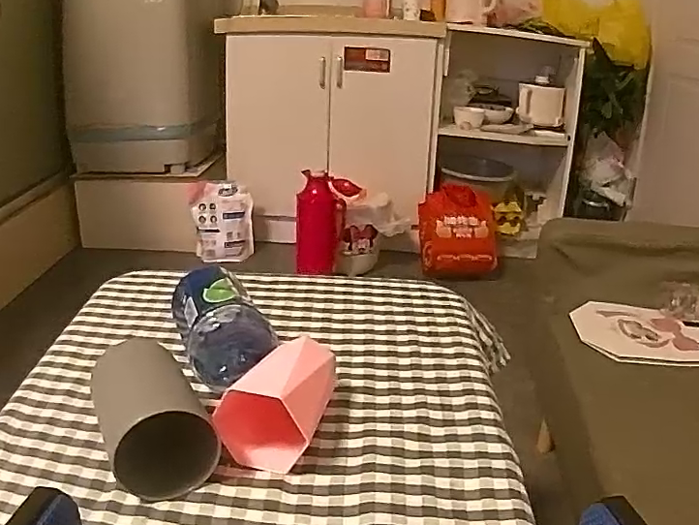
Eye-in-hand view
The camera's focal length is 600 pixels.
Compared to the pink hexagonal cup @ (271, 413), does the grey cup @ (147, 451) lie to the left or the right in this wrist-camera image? Left
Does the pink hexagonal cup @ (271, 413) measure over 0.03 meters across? Yes
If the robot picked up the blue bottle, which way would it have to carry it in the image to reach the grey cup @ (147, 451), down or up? Down
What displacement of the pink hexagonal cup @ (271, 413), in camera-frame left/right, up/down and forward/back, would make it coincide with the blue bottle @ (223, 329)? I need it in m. Left: 0.043 meters / up: 0.055 meters / forward: 0.059 meters
